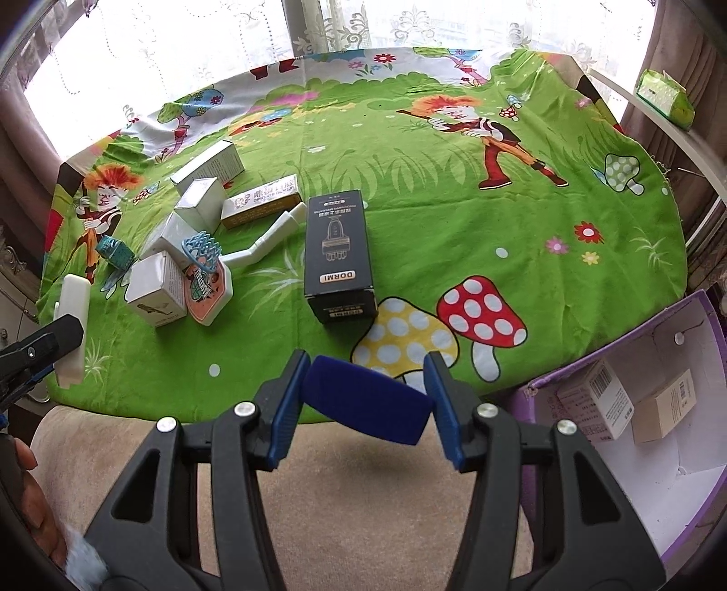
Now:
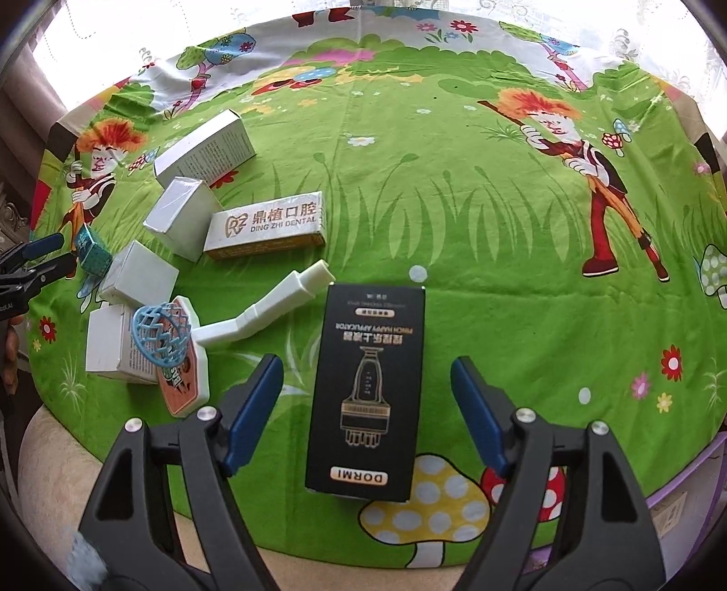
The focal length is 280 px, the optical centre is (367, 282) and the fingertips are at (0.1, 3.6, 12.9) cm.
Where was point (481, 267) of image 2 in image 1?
[403, 195]
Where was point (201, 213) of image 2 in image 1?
[216, 200]
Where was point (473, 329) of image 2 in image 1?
[404, 226]
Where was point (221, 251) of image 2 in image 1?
[234, 218]
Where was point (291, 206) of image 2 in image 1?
[277, 184]
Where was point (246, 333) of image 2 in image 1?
[256, 257]
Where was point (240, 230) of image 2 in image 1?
[246, 202]
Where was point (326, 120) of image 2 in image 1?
[290, 142]
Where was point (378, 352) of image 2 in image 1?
[338, 217]
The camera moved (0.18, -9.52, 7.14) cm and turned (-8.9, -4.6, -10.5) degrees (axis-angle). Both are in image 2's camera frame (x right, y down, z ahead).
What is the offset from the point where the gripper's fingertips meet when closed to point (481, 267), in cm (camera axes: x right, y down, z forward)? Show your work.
Match in image 1: (403, 195)
Lens distortion: small
With the camera's turn undone = (403, 195) rotated by (8.9, 4.6, 10.5) degrees = (450, 154)
Parallax in y = 154 − 267 = -113 px
Pixels from centre = 154 − 282 = -128 px
Depth = (focal length × move down − pixels from centre × move ahead) ÷ parallax = (280 × (-9.52) − (-128) × 7.14) ÷ (-113) = (-2665.6 − (-913.92)) ÷ (-113) = -1751.68 ÷ (-113) = 15.5 cm
Right of the camera ≈ 6.8 cm
Down from the camera ≈ -0.9 cm
Offset = (right, down, depth) − fingertips = (6.8, -0.9, 15.5) − (0.1, 3.6, 12.9) = (6.7, -4.5, 2.6) cm
Between the fingers? no
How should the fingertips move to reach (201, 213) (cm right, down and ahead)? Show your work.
Match in image 1: (216, 200)
Lens distortion: too large to triangulate
Estimated depth ≈ 15.7 cm
Right of the camera ≈ -10.9 cm
Down from the camera ≈ -4.5 cm
Offset = (right, down, depth) − fingertips = (-10.9, -4.5, 15.7) − (0.1, 3.6, 12.9) = (-11.0, -8.1, 2.8) cm
Between the fingers? no
